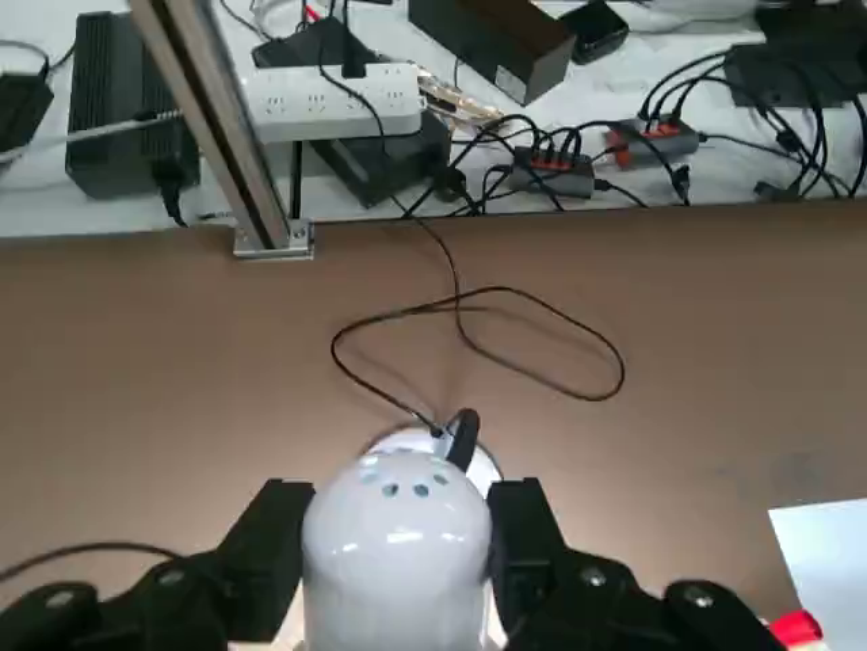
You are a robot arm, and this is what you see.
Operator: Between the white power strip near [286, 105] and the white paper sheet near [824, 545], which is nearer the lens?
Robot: The white paper sheet, it seems.
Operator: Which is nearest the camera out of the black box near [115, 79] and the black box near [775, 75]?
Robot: Should be the black box near [115, 79].
